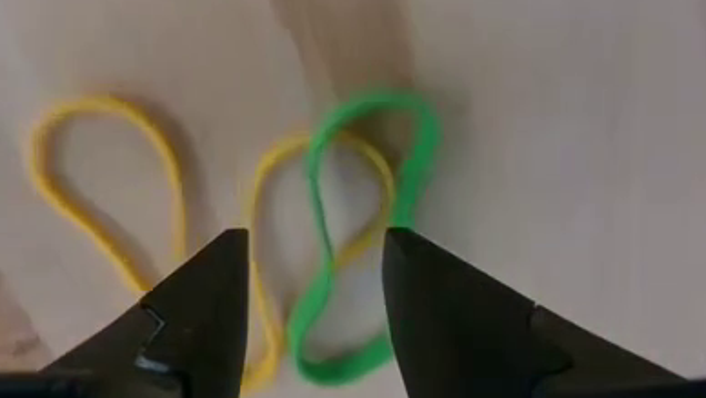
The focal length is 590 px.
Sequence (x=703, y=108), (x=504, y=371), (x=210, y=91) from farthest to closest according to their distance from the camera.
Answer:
(x=703, y=108) → (x=210, y=91) → (x=504, y=371)

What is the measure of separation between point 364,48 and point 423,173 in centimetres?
3.1

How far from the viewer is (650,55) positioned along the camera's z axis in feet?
0.433

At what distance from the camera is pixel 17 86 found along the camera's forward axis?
0.363ft

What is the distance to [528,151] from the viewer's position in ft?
0.450

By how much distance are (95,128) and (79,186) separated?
14 millimetres

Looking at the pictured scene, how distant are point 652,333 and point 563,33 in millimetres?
86

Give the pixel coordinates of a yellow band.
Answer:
[279, 253]

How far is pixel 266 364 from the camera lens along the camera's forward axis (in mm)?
149

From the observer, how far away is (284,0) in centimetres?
11.3

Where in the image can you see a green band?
(352, 235)

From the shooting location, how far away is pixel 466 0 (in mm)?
120

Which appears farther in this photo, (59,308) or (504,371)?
(59,308)

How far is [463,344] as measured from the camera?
0.252 feet

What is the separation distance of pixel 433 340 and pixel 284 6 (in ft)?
0.226

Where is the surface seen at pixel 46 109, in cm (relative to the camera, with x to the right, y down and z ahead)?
(-6.4, -1.8, 11.4)

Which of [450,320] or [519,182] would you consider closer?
[450,320]

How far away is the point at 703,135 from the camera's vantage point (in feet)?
0.469

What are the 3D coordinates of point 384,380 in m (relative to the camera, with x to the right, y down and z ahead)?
(0.007, 0.047, 0.159)
